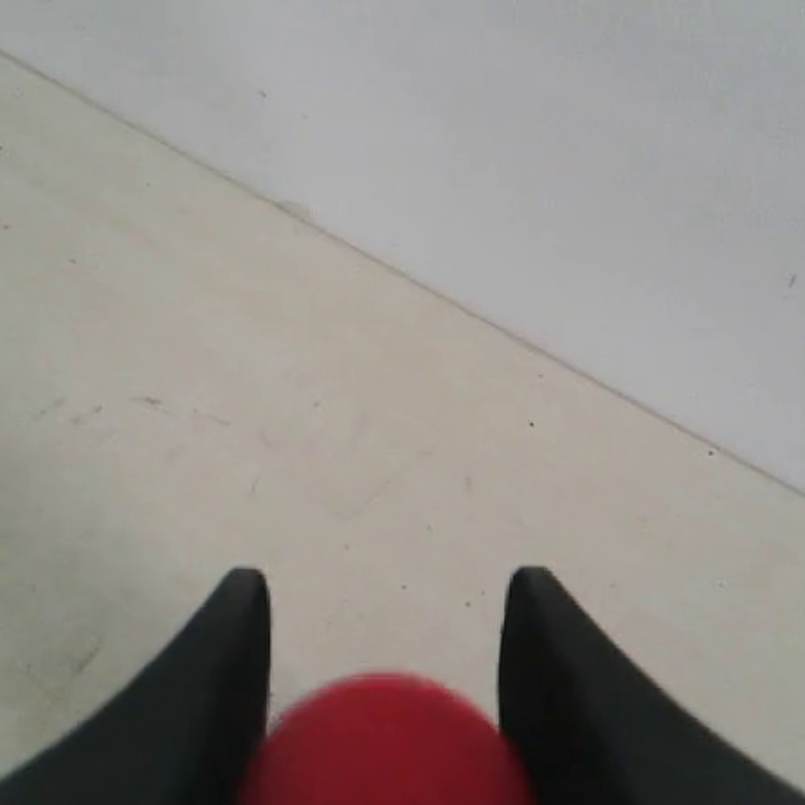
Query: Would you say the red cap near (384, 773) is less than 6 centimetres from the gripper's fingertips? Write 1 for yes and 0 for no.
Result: 1
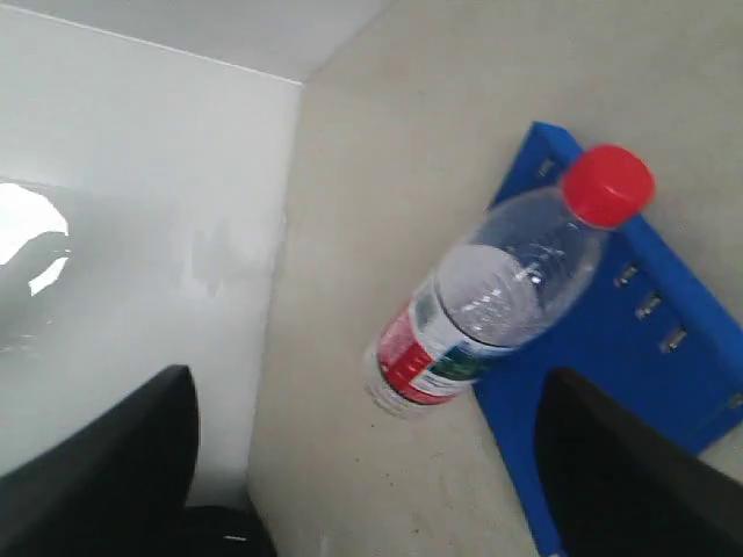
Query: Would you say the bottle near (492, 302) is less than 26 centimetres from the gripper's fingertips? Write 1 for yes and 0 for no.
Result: 1
